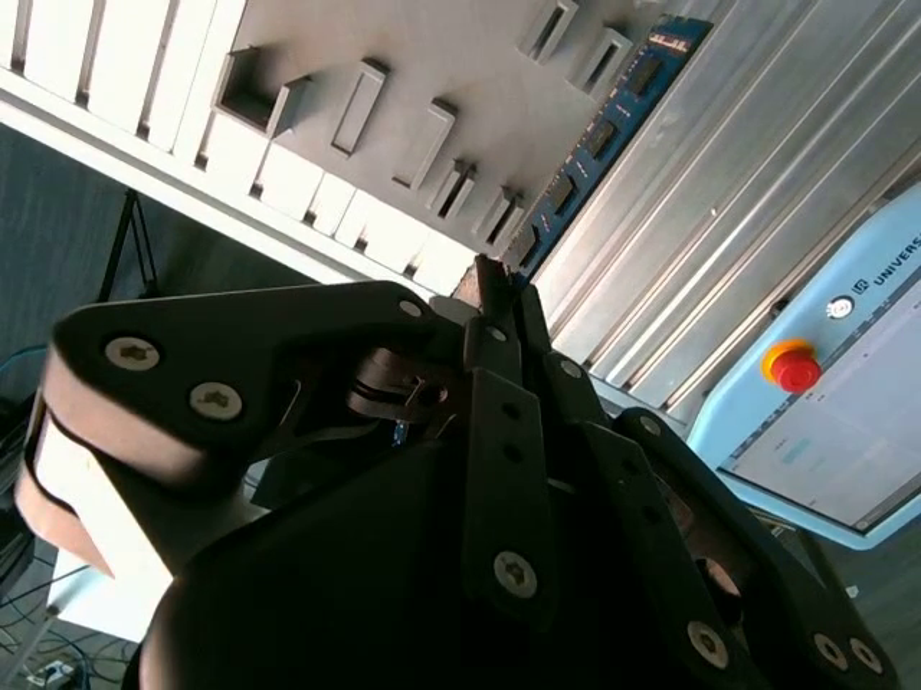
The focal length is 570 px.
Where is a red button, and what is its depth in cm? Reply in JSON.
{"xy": [795, 367], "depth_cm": 38.3}
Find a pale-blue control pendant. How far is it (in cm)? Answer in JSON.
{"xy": [849, 417], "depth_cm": 43.2}
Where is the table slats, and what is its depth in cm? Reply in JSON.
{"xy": [749, 189], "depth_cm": 37.5}
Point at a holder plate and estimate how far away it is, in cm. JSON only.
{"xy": [433, 59], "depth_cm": 33.7}
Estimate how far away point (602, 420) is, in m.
0.118
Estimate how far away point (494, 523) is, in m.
0.073
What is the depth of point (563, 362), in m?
0.133
